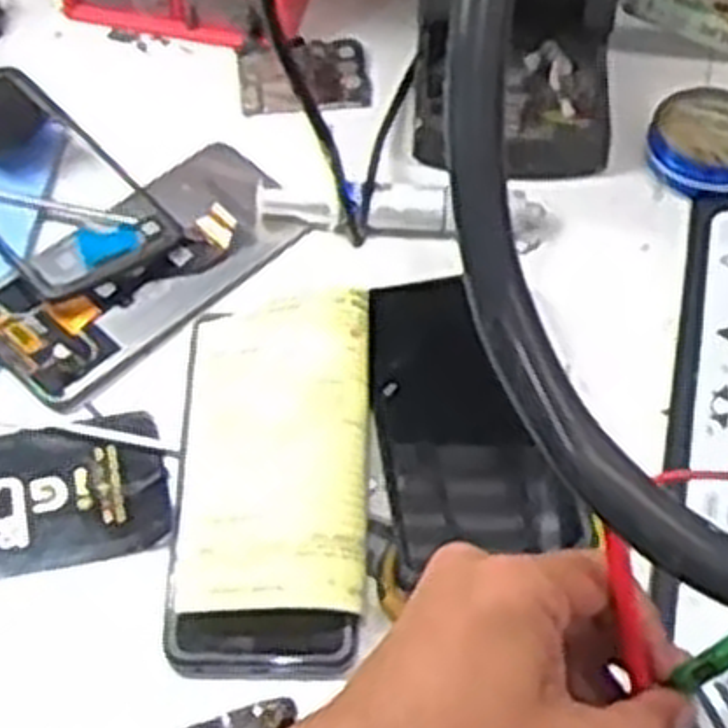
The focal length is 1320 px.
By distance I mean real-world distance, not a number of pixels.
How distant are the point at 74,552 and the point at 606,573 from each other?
0.22 m

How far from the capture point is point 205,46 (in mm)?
715

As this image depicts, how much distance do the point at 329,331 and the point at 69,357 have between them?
11.8cm

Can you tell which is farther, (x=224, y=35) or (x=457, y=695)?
(x=224, y=35)

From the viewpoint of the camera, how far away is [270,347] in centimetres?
56.9

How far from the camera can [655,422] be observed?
0.58 meters

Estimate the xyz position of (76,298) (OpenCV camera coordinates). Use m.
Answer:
(-0.129, -0.029, 0.602)

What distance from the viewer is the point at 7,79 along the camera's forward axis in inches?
27.27

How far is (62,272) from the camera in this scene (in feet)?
2.02

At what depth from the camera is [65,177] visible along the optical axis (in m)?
0.67

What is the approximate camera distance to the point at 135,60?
2.351 ft

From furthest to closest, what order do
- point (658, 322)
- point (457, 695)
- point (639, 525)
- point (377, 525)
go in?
point (658, 322)
point (377, 525)
point (457, 695)
point (639, 525)

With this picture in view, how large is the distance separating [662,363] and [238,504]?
0.677ft

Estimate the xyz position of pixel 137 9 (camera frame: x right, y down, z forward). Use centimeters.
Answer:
(-12.1, -18.9, 72.5)

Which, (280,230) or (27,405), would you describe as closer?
(27,405)

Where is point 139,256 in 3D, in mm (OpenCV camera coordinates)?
(-103, -49, 614)

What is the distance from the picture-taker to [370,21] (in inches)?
28.90

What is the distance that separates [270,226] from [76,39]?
177 mm

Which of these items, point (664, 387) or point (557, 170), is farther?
point (557, 170)

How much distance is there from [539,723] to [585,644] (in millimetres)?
51

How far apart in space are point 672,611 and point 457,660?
141mm

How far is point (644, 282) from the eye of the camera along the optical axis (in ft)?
2.05

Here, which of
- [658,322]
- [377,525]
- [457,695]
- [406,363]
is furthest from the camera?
[406,363]
